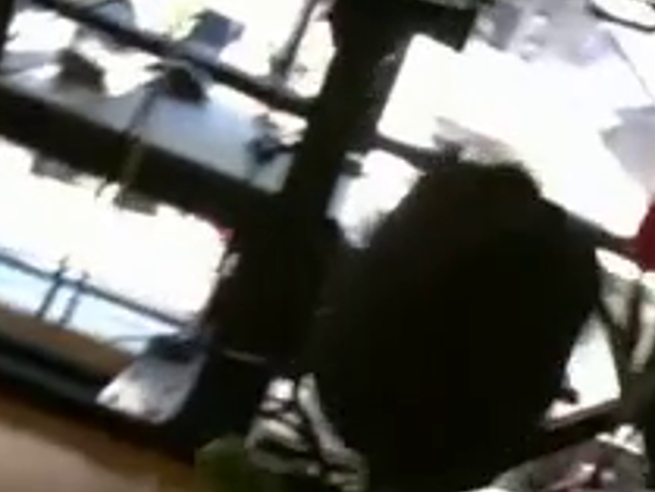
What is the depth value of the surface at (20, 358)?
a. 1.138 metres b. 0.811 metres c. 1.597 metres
b. 0.811 metres
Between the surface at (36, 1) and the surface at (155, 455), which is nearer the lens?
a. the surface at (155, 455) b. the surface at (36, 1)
a. the surface at (155, 455)
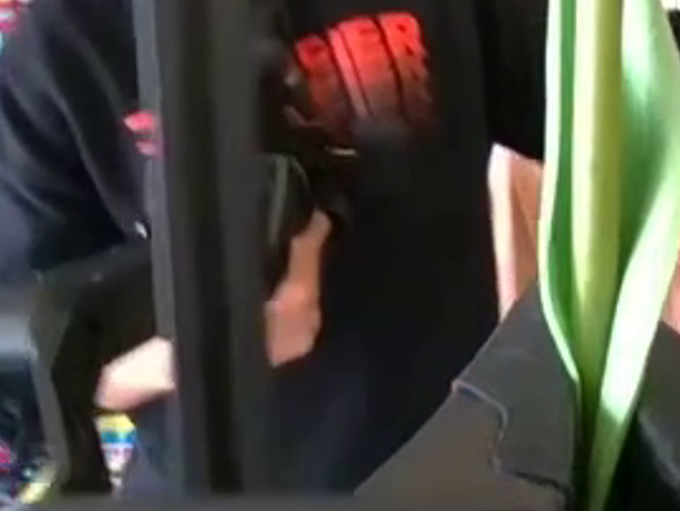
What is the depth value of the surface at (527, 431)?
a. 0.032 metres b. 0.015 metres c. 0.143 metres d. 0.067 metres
d. 0.067 metres
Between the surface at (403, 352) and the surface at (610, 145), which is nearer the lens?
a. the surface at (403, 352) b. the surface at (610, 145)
b. the surface at (610, 145)
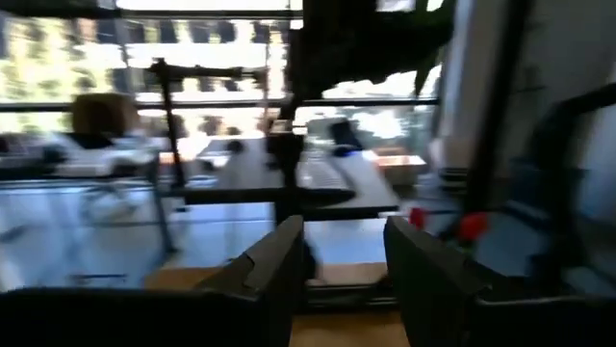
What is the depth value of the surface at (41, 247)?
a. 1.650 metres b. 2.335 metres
b. 2.335 metres
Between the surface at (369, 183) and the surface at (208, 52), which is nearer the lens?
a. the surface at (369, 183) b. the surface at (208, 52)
a. the surface at (369, 183)
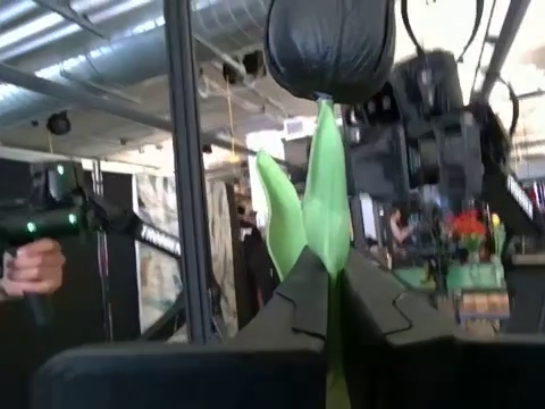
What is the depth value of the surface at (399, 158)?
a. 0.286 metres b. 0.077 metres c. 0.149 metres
a. 0.286 metres
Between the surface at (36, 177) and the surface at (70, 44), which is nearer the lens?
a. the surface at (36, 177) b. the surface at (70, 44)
a. the surface at (36, 177)
